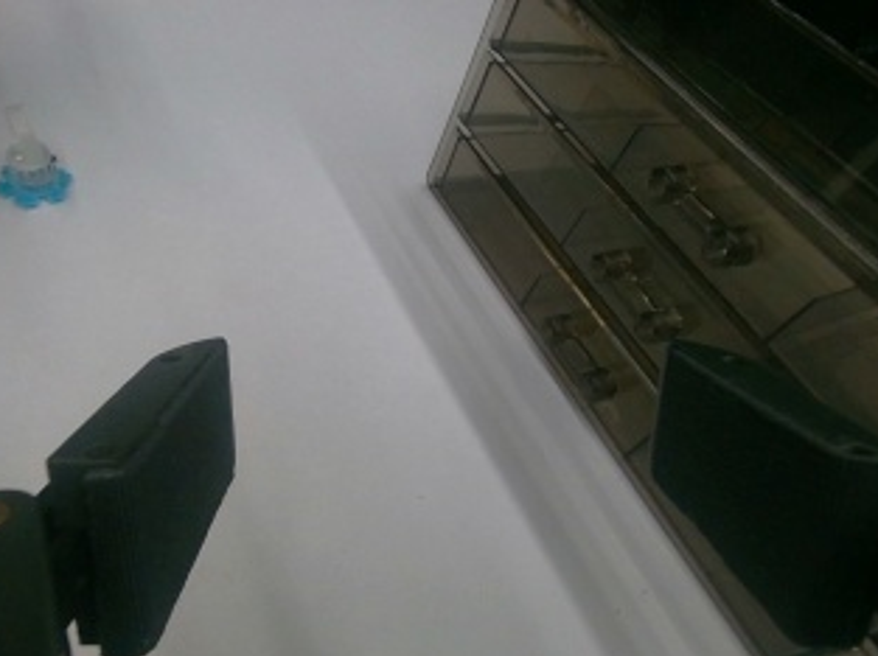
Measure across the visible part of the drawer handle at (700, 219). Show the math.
Actual size ≈ 3.8 cm
Edge pixels: (652, 171), (746, 264)
Size in the image = √((746 − 652)² + (264 − 171)²) = 132 px
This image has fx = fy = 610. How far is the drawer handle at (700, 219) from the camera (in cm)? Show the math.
Depth = focal length × actual size / size in the image = 610 × 3.8 / 132 = 17.6 cm
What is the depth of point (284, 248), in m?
0.242
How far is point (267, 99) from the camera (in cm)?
30.1
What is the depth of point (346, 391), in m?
0.208
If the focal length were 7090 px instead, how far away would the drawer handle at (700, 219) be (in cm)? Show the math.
Depth = focal length × actual size / size in the image = 7090 × 3.8 / 132 = 204.1 cm
